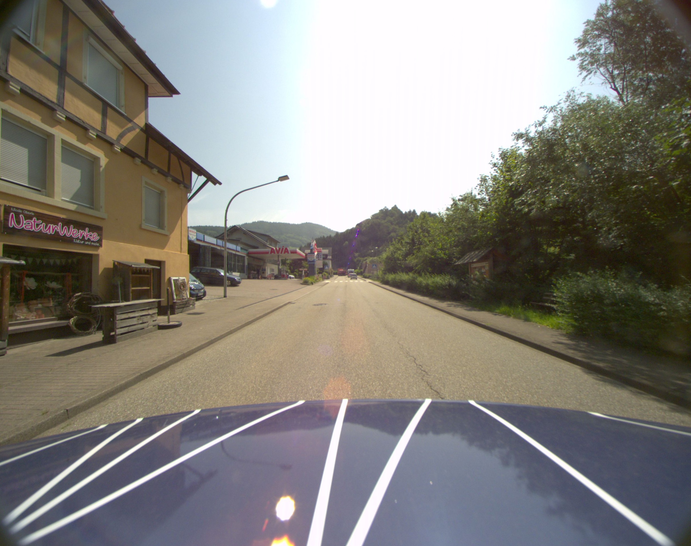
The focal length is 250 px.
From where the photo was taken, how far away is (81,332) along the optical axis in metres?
6.40

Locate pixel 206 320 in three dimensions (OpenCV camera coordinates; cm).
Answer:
(-495, 171, 877)

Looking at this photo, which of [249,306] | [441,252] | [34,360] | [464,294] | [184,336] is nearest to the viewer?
[34,360]

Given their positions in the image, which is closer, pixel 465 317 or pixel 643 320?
pixel 643 320

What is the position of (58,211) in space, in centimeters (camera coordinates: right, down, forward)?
(-688, -147, 592)

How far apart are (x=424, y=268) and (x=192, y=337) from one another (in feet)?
55.1

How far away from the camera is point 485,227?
40.8 ft

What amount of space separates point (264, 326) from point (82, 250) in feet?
16.9

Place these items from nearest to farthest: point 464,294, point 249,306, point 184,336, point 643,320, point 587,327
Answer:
point 643,320, point 587,327, point 184,336, point 249,306, point 464,294

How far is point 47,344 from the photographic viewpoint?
5.65 meters

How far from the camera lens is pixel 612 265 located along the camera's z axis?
9.63 metres

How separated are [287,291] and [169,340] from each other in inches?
626

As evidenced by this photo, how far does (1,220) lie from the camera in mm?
4915

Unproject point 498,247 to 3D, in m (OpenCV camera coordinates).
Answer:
(7.54, -1.24, 12.16)

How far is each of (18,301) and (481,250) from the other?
1578cm

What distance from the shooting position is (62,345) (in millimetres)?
5804

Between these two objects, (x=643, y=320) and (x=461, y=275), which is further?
(x=461, y=275)

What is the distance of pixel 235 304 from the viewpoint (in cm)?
1293

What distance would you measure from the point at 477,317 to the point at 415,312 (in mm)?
2577

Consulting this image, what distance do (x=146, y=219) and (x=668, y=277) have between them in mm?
17110

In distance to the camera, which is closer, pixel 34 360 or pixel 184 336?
pixel 34 360

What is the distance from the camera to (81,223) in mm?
6485

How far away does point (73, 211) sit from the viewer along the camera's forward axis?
6.24 m
